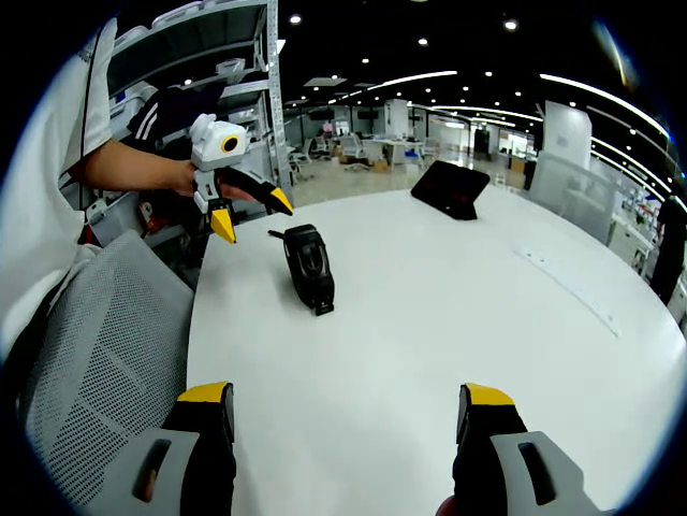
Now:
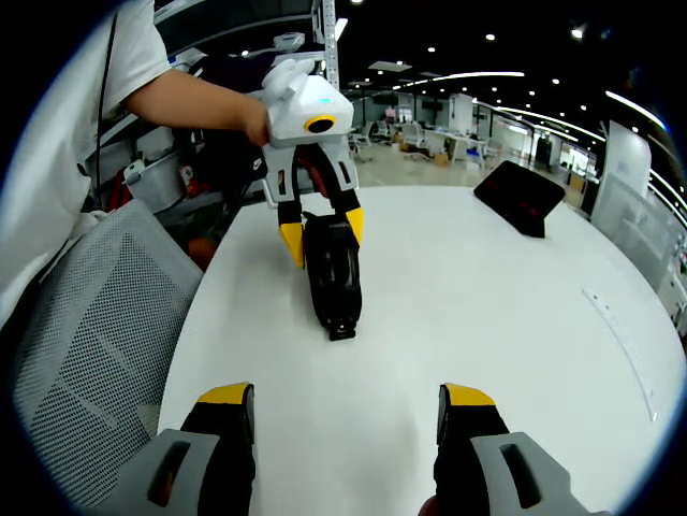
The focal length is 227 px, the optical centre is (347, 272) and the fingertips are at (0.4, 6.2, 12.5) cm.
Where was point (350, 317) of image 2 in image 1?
[327, 296]
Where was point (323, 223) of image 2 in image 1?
[297, 232]
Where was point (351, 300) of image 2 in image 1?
[326, 283]
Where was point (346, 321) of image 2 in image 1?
[325, 299]
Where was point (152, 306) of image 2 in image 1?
[155, 325]
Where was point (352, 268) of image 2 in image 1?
[324, 259]
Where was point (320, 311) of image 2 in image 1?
[304, 295]
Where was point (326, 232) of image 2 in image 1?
[301, 237]
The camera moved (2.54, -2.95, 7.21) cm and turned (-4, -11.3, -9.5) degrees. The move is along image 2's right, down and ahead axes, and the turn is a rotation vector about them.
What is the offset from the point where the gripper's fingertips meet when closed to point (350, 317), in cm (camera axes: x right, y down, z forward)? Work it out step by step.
In image 1: (327, 296)
Lens distortion: small
Without the rotation = (327, 296) rotated by (4, 11.3, 9.5) degrees = (369, 280)
Shift in y = 280 - 317 = -37 px
Pixels from centre = 280 - 272 = 8 px
Depth = (focal length * move down - pixels from centre * move ahead) / shift = (227 * (-2.95) - 8 * 7.21) / (-37) = (-669.65 - 57.68) / (-37) = -727.33 / (-37) = 19.7 cm
Right of the camera = (x - centre x) * depth / focal length = (350 - 347) * 19.7 / 227 = 0.3 cm
Down from the camera = (y - centre y) * depth / focal length = (317 - 272) * 19.7 / 227 = 3.9 cm
From the fingertips = (right, down, depth) - fingertips = (0.3, 3.9, 19.7) - (0.4, 6.2, 12.5) = (-0.1, -2.3, 7.2) cm
Would the fingertips close on that exact spot? no
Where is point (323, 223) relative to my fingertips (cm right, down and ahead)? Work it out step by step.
In image 1: (297, 232)
Lens distortion: small
Without the rotation = (297, 232) rotated by (4, 11.3, 9.5) degrees = (350, 212)
Shift in x = 350 - 323 = 27 px
Pixels from centre = 350 - 347 = 3 px
Depth = (focal length * move right - pixels from centre * move ahead) / shift = (227 * 2.54 - 3 * 7.21) / 27 = (576.58 - 21.63) / 27 = 554.95 / 27 = 20.6 cm
Right of the camera ~ -2.2 cm
Down from the camera ~ -4.6 cm
From the fingertips = (right, down, depth) - fingertips = (-2.2, -4.6, 20.6) - (0.4, 6.2, 12.5) = (-2.6, -10.8, 8.1) cm
Would the fingertips close on that exact spot? no
